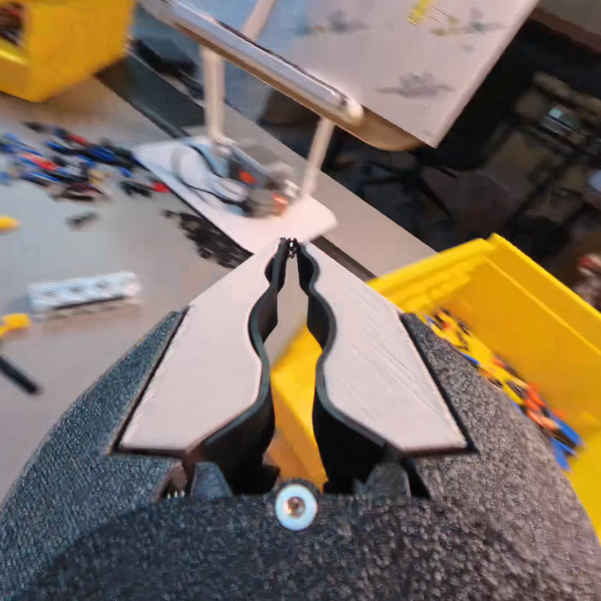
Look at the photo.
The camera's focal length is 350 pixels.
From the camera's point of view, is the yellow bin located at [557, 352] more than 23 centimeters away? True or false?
True.
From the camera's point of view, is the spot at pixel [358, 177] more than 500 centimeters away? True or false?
False.
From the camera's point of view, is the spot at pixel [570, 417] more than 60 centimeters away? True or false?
False.
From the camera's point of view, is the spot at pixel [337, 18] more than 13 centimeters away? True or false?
True.
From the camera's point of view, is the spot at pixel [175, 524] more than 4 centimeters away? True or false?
True.
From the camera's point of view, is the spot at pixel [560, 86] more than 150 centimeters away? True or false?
True.
